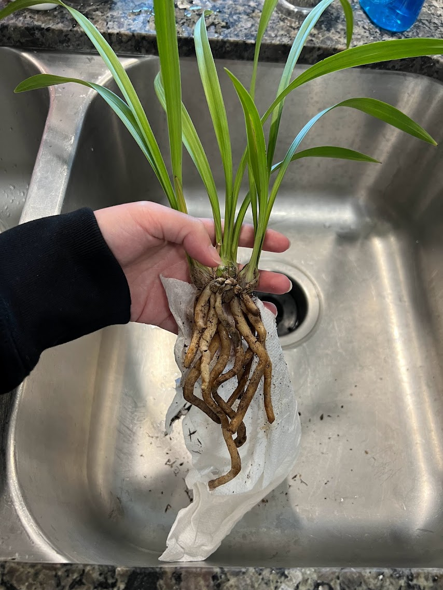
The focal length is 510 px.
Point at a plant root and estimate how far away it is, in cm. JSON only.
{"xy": [218, 356], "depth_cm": 45.0}
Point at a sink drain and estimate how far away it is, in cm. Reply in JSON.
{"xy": [293, 304], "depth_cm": 64.4}
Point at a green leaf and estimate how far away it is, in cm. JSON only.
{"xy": [217, 117], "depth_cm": 43.2}
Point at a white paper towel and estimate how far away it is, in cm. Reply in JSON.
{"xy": [214, 453], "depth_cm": 45.6}
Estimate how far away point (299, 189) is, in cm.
70.2
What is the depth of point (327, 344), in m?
0.62
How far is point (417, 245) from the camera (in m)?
0.66
